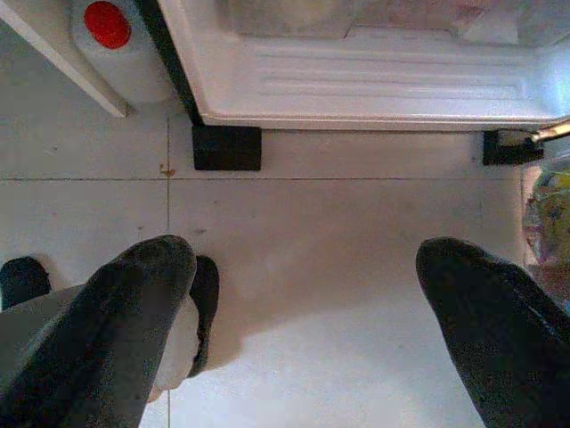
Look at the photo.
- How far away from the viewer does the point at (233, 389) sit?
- 60.2 cm
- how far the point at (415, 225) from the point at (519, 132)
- 23.8 cm
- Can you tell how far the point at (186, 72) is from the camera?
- 39.3 cm
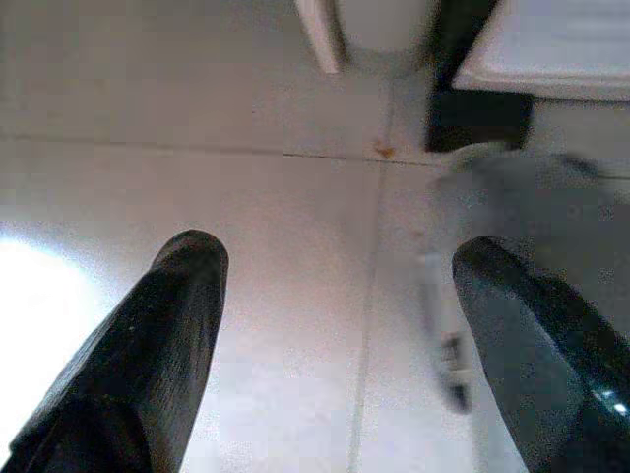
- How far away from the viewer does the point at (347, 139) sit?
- 51.9 cm
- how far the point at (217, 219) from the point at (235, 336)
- 16.7 cm
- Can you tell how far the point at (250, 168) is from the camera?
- 54.5 cm
